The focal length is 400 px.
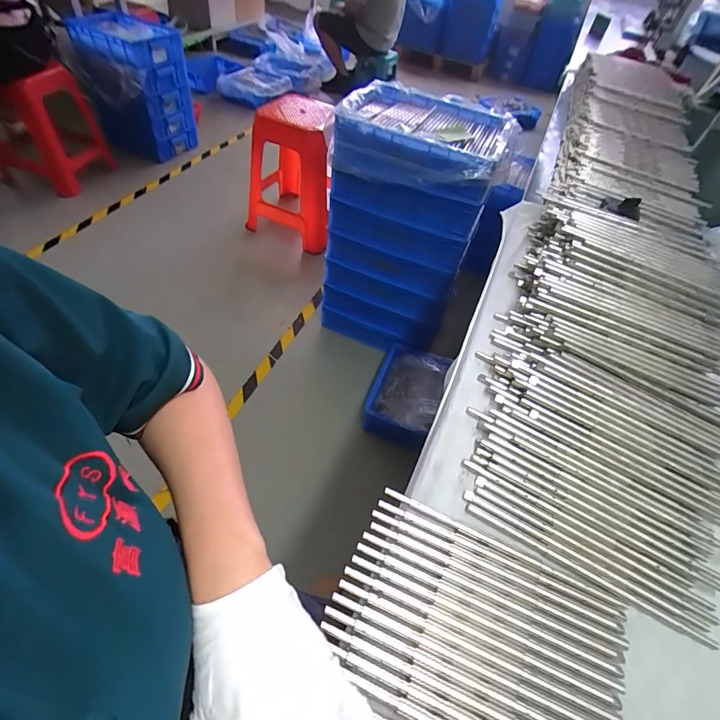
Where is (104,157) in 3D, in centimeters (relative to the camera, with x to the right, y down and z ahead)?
(-125.9, -99.6, 198.5)

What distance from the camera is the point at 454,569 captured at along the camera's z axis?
1.067 ft

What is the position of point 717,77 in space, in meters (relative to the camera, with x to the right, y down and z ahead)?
(1.099, -0.867, 1.240)

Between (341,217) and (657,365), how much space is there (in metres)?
0.902

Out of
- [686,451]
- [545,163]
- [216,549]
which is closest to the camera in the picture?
[216,549]

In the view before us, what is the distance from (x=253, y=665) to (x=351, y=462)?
0.985 meters

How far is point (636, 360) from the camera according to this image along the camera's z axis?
462 millimetres

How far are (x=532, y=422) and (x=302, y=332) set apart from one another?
44.47 inches

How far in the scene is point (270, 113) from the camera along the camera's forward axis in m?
1.533

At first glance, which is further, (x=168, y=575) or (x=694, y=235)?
(x=694, y=235)

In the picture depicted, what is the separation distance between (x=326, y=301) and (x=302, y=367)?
0.243m

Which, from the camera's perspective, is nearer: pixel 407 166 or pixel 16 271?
pixel 16 271

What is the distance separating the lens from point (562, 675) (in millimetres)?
292

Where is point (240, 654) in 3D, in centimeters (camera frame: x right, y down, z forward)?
(-7.0, 17.4, 23.8)

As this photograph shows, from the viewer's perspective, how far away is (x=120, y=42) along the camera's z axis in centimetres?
177.7

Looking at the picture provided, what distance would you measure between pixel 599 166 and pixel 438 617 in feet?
2.666

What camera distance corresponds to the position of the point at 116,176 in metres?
2.017

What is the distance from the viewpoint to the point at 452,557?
0.330 m

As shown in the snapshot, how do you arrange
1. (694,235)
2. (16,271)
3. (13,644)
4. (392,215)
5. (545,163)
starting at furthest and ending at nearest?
(392,215)
(545,163)
(694,235)
(16,271)
(13,644)

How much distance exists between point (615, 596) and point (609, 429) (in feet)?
0.498

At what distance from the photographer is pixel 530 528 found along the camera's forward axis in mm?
357

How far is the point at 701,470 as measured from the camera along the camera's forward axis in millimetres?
394

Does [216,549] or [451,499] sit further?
[451,499]
